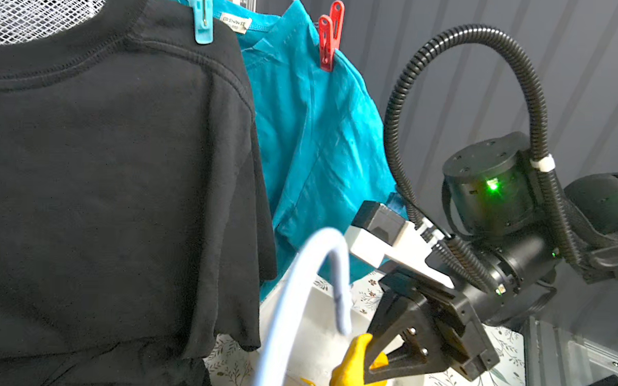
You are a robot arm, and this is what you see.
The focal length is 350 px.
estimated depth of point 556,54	595 millimetres.
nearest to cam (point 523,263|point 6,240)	Point 6,240.
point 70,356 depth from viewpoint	323 millimetres.
